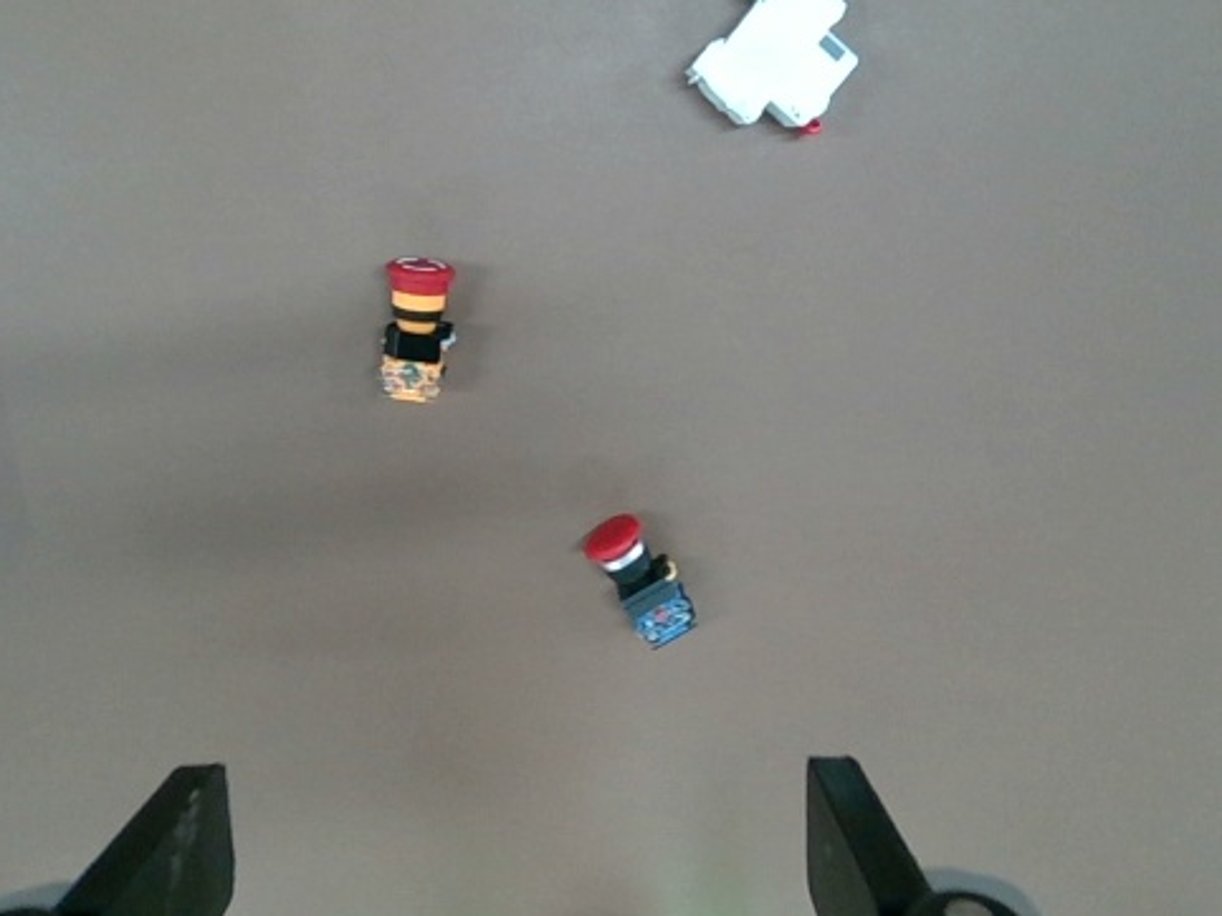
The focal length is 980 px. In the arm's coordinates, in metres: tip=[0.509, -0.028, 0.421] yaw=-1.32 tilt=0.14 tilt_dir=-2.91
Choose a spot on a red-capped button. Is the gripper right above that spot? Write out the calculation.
Red-capped button: at (618, 532)
Spot straight below the gripper: (558, 342)
Error right in the picture ≈ 0.035 m
Error up in the picture ≈ -0.112 m
Picture right, in the arm's axes = (cos(yaw), sin(yaw)) = (cos(-1.32), sin(-1.32)) = (0.248, -0.969)
Picture up, in the arm's axes = (-sin(yaw), cos(yaw)) = (0.969, 0.248)
Move = error right × picture right + error up × picture up = 0.035 × (0.248, -0.969) + (-0.112) × (0.969, 0.248) = (-0.100, -0.062) m
Goal = tip + move = (0.509, -0.028) + (-0.100, -0.062) = (0.409, -0.090) m
Distance to move = √((-0.100)² + (-0.062)²) = 0.118 m
Lined up (within 0.02 m)? 0.118 ≥ 0.02, so no
